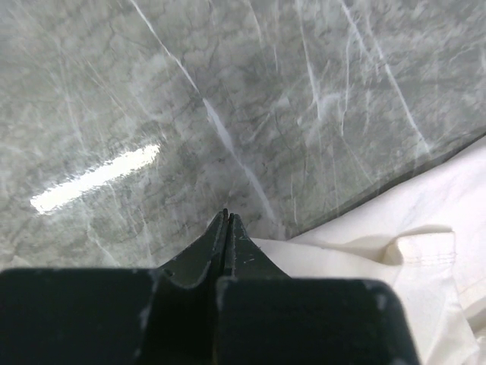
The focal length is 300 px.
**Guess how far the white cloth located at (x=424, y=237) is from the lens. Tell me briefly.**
Roughly 7.5 in from the viewpoint.

